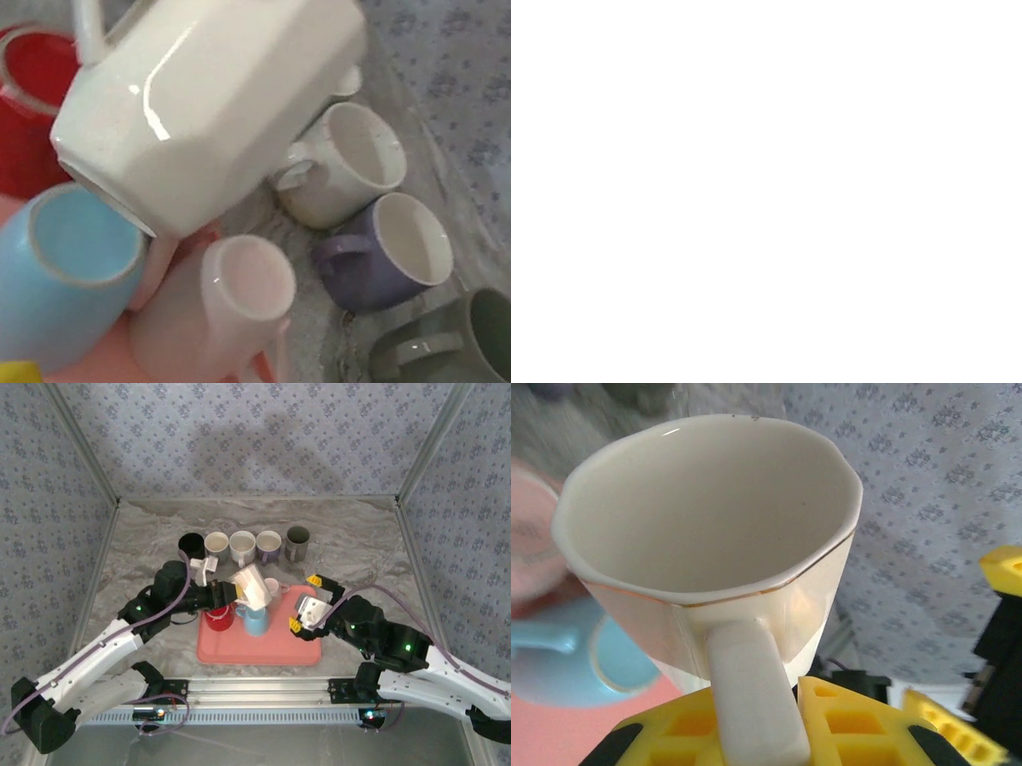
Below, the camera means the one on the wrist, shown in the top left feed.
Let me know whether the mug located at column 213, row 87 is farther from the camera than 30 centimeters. no
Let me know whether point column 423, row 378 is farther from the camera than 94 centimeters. no
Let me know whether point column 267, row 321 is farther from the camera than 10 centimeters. yes
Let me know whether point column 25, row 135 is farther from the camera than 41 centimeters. no
